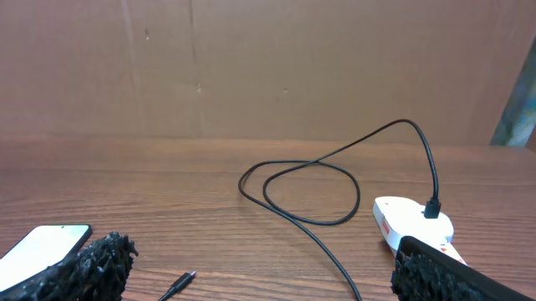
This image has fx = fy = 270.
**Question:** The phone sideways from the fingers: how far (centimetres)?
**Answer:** left 26.7 centimeters

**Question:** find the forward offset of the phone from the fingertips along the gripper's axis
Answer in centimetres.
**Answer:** 18.2 centimeters

